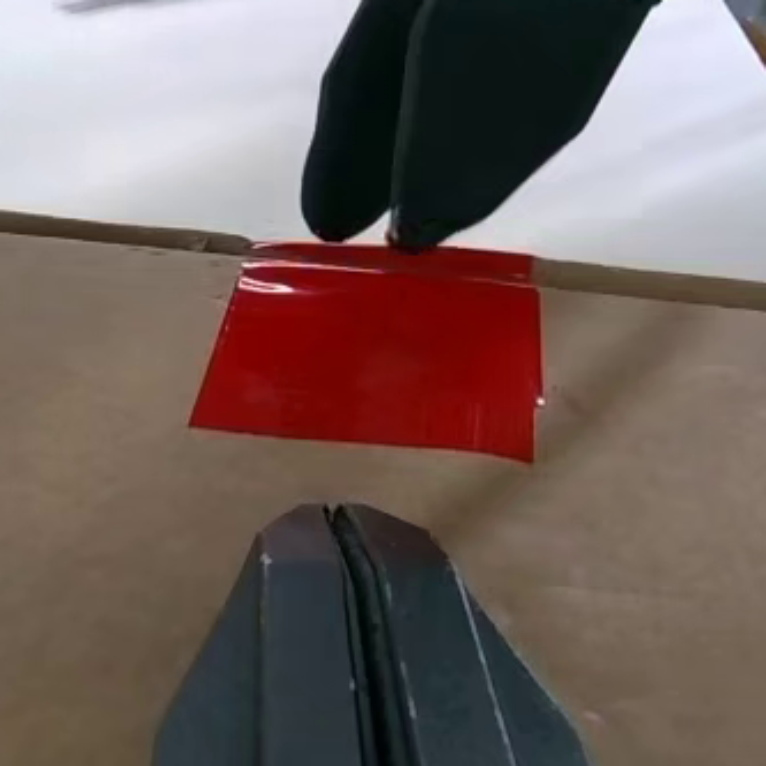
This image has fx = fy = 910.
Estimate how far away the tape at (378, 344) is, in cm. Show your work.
Physical size ≈ 4.5 cm
Endpoints: (219, 329), (542, 360)
Size in pixels = √((542 − 219)² + (360 − 329)²) = 324 px
Depth = focal length × physical size / size in pixels = 910 × 4.5 / 324 = 12.6 cm
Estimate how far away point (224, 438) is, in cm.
11.8
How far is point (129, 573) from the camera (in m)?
0.10
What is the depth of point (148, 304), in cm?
13.6
